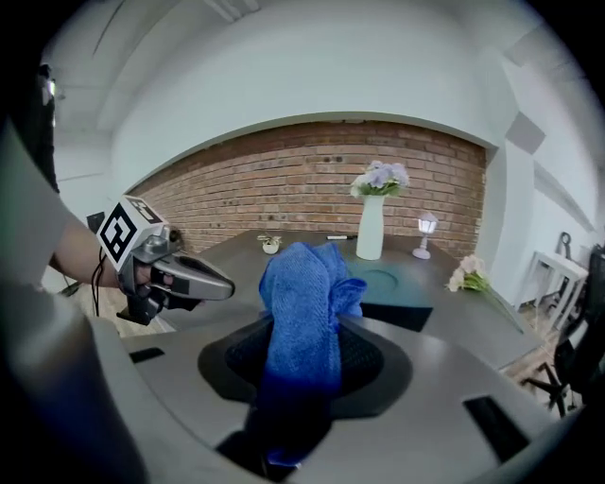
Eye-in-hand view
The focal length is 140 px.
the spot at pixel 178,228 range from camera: 1.267 m
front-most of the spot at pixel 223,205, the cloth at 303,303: the cloth at 303,303
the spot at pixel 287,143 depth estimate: 0.786 m
